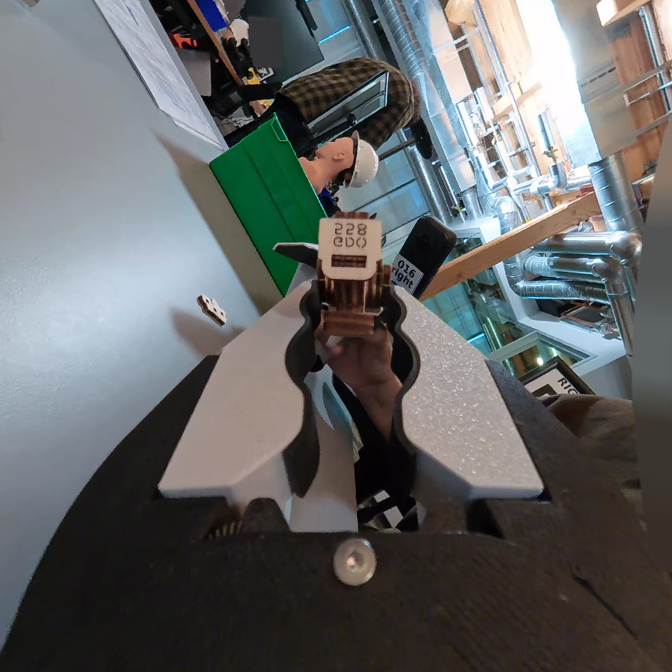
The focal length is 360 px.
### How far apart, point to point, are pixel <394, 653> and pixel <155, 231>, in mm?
251

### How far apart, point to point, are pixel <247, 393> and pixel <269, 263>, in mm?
411

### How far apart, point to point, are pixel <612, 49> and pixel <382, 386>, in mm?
3604

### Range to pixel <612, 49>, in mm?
2414

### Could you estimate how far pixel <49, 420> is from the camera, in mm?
116

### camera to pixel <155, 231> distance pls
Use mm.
235

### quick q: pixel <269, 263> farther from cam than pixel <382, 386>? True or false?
true

